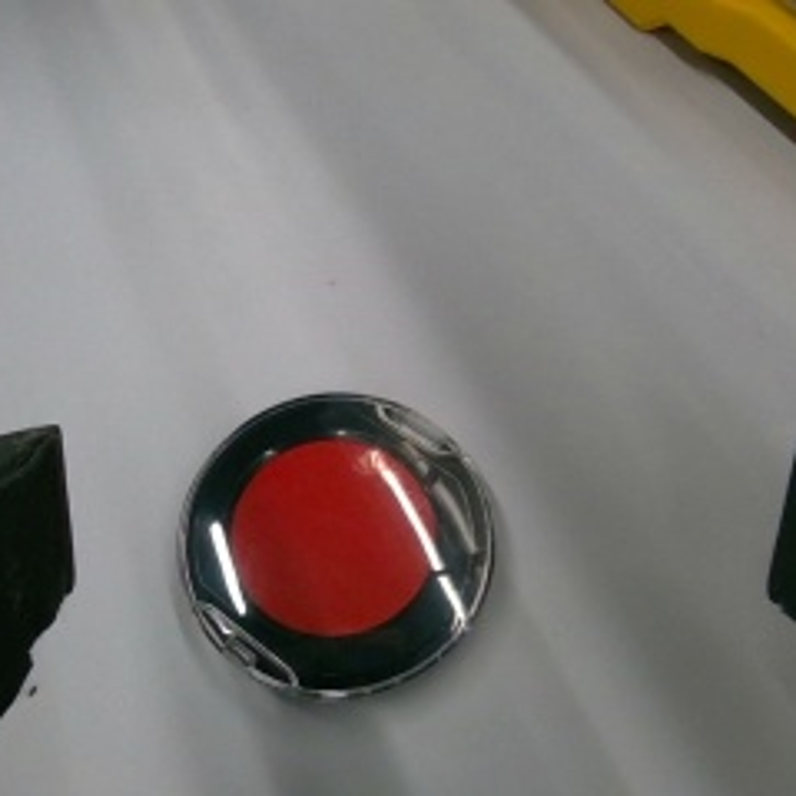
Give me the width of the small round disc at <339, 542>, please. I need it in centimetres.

6.2 cm

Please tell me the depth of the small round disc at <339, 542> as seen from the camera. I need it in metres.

0.144 m

